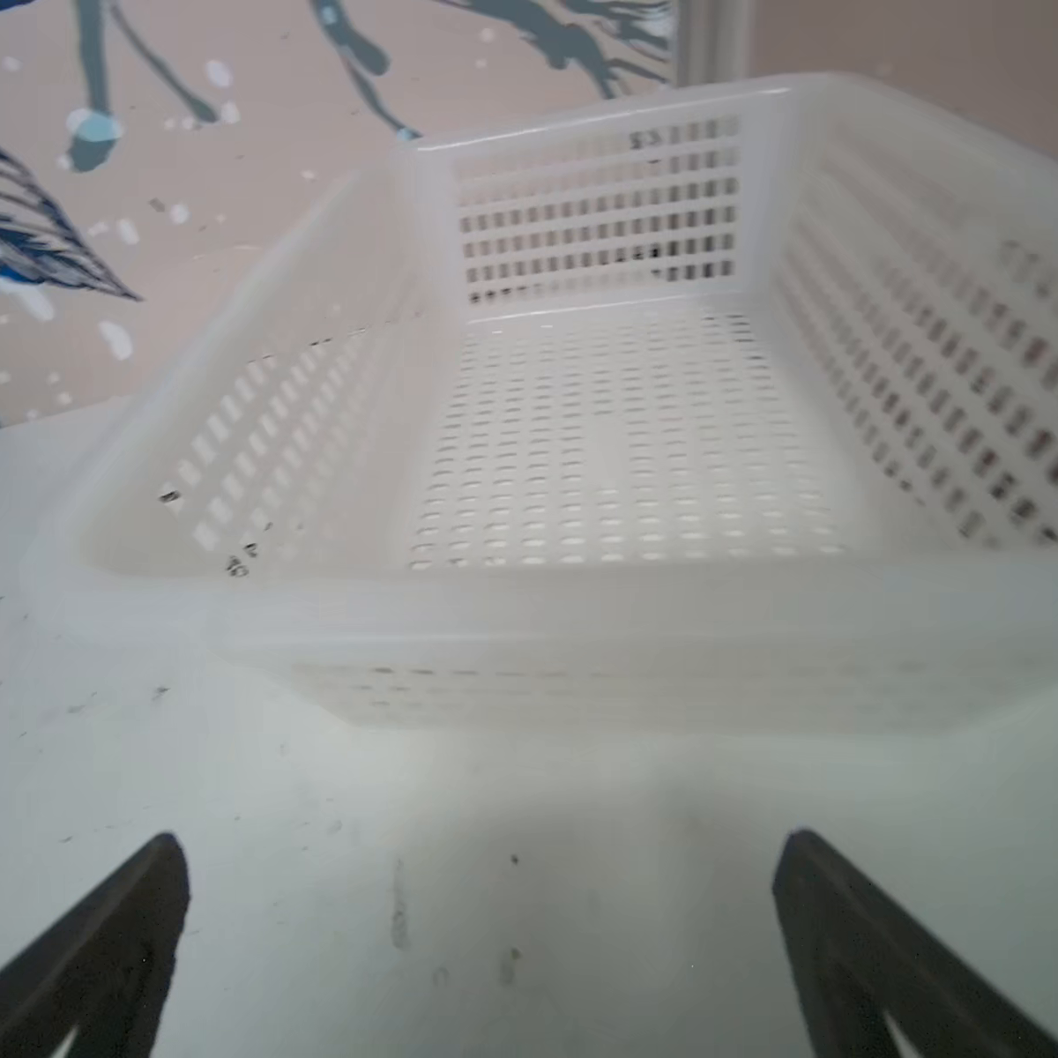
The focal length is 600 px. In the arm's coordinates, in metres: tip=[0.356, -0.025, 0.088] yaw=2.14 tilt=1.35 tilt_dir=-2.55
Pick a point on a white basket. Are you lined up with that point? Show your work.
White basket: at (661, 406)
Spot straight below the gripper: (524, 1006)
Gap right in the image ≈ 0.086 m
Gap up in the image ≈ 0.226 m
Image right, in the arm's axes = (cos(yaw), sin(yaw)) = (cos(2.14), sin(2.14)) = (-0.539, 0.842)
Image up, in the arm's axes = (-sin(yaw), cos(yaw)) = (-0.842, -0.539)
Move = gap right · image right + gap up · image up = 0.086 · (-0.539, 0.842) + 0.226 · (-0.842, -0.539) = (-0.237, -0.049) m
Target = tip + move = (0.356, -0.025) + (-0.237, -0.049) = (0.119, -0.074) m
Distance to move = √((-0.237)² + (-0.049)²) = 0.242 m
Lined up (within 0.02 m)? 0.242 ≥ 0.02, so no
